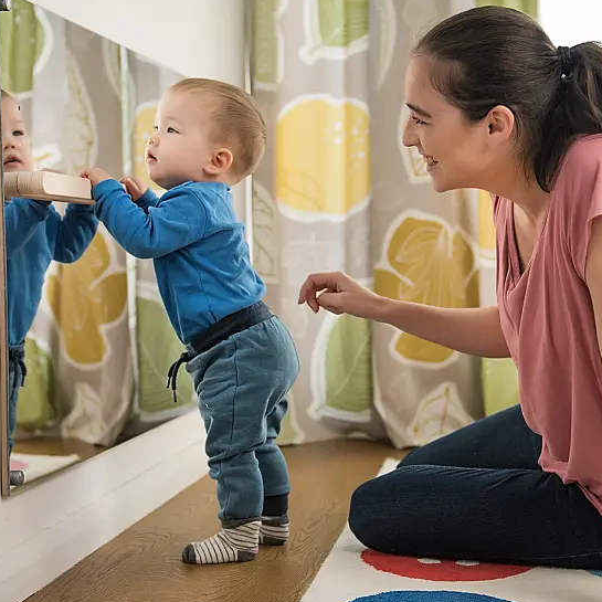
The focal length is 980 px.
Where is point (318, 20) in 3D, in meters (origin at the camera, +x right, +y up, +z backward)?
(0.05, 0.77, -2.67)

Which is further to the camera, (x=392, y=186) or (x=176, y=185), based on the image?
(x=392, y=186)

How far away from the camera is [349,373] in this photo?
272cm

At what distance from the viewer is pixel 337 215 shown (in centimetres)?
270

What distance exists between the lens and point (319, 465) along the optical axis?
2408mm

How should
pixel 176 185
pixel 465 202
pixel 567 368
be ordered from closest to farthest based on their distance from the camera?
pixel 567 368, pixel 176 185, pixel 465 202

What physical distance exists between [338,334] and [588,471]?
135 centimetres

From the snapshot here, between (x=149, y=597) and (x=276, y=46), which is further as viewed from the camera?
(x=276, y=46)

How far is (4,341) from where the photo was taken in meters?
1.45

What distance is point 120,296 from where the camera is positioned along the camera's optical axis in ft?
6.38

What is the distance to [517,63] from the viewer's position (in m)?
1.35

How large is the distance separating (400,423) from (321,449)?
0.73 ft

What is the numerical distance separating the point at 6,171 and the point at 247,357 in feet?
1.62

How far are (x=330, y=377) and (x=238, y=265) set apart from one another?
1.09 m

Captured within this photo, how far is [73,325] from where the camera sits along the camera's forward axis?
5.62 feet

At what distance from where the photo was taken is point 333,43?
267 centimetres

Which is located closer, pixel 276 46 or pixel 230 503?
pixel 230 503

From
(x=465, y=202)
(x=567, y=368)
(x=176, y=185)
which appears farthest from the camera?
(x=465, y=202)

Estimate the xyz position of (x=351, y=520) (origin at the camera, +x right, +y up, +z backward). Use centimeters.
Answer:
(9, -38, -167)

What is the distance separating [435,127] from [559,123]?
6.9 inches

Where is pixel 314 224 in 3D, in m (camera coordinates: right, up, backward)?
(0.04, 0.21, -2.69)

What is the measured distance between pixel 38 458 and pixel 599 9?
6.21ft

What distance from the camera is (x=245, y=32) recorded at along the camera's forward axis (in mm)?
2735
